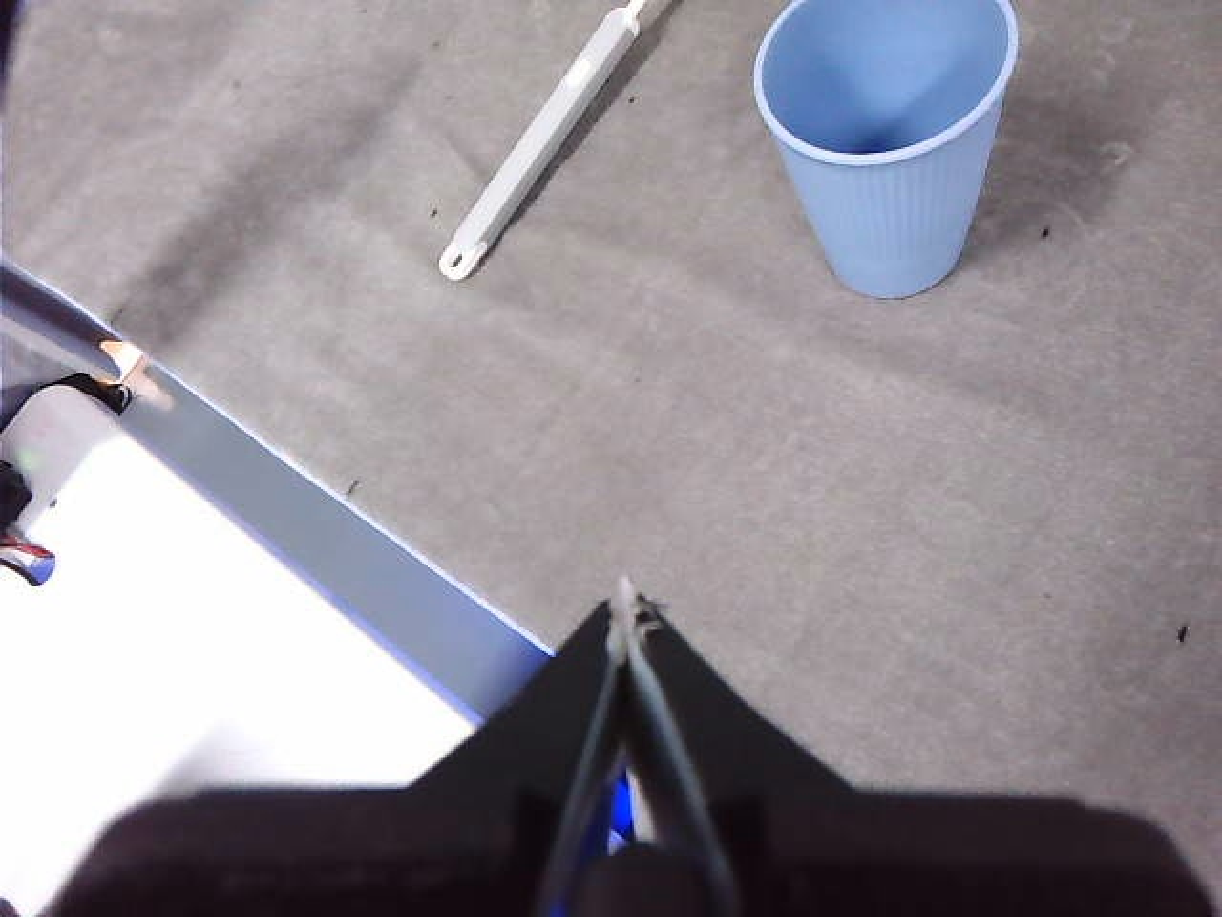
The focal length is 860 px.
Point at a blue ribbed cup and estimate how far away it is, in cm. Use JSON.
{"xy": [881, 94], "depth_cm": 33.1}
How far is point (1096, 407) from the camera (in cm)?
32.5
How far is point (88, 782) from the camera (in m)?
0.403
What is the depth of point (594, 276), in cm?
41.7
